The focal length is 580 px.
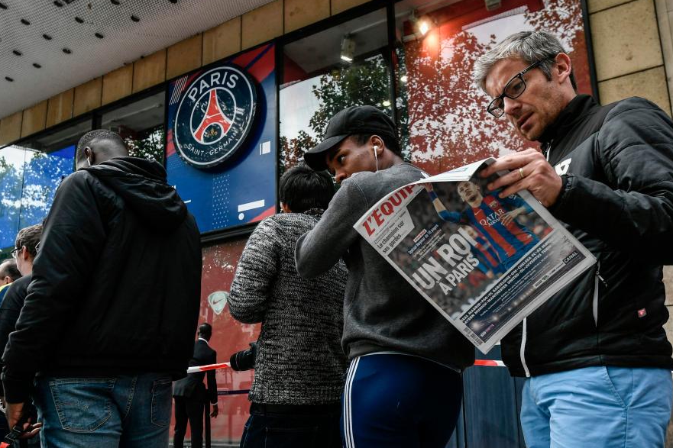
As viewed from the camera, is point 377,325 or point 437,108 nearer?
point 377,325

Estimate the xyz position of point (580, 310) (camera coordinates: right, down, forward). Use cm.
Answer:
(60, 21, 142)

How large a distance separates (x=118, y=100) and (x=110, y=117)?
371 mm

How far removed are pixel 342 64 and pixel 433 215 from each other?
22.2 ft

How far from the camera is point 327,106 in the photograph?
25.6 feet

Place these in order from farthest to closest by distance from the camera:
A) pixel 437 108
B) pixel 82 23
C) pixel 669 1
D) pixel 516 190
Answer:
pixel 82 23
pixel 437 108
pixel 669 1
pixel 516 190

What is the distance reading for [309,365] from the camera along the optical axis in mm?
2442

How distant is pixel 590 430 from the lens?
1337mm

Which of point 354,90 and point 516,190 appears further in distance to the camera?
point 354,90

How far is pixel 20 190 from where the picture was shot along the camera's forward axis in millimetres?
11340

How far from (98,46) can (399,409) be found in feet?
31.6

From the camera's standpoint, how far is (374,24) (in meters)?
7.61

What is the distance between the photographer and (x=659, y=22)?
5763 millimetres

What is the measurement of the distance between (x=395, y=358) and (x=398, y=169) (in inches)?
24.0

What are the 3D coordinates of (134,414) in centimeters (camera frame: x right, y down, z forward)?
(-80, 75, 231)

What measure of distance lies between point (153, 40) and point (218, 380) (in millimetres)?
5515

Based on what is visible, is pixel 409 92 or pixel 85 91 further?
pixel 85 91

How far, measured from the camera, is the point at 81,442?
215cm

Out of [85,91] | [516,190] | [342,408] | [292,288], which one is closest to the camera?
[516,190]

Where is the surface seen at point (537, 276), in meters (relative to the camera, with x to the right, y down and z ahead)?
(0.46, 0.12, 1.33)

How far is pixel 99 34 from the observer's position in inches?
365

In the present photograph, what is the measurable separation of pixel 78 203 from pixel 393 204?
1457 millimetres

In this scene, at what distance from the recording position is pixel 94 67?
33.6ft
